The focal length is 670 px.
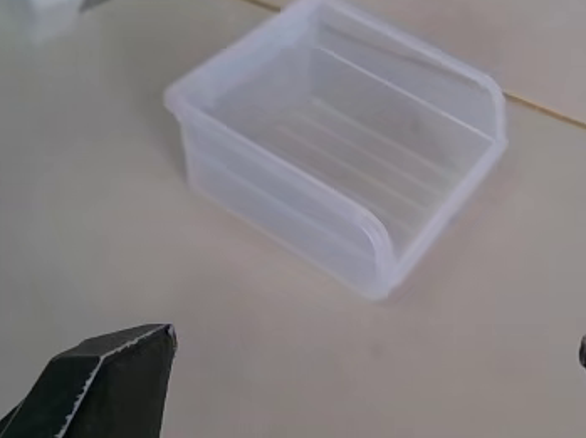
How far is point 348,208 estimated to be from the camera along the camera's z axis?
0.782 feet

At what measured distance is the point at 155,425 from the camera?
94 mm

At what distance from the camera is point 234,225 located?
0.271 metres

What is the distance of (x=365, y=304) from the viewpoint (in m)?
0.251

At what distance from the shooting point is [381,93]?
31.2 cm

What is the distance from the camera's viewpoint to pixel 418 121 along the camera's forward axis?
30.7cm

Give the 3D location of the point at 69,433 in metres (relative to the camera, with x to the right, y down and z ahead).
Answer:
(-0.022, 0.021, 0.064)

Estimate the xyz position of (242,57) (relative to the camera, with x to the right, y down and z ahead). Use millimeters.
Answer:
(-20, -65, 278)

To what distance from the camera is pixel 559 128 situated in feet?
1.135

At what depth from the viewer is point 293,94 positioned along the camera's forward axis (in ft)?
1.022

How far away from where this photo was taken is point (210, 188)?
0.276 m
